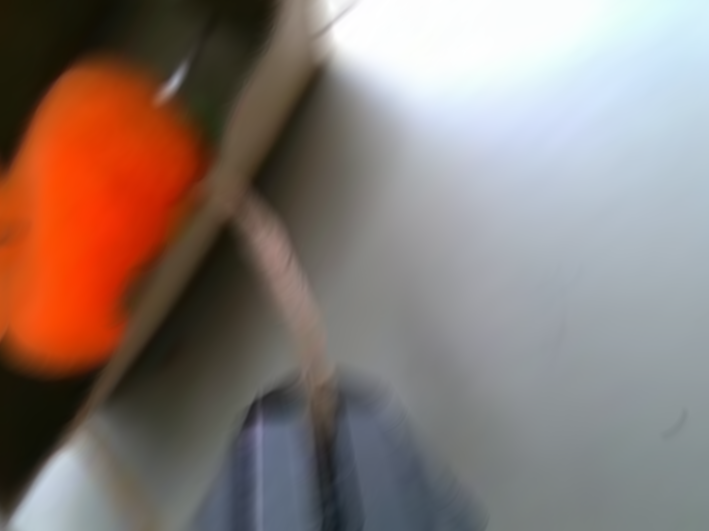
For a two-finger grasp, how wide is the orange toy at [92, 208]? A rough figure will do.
53 millimetres
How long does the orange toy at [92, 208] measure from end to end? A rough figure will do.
88 millimetres
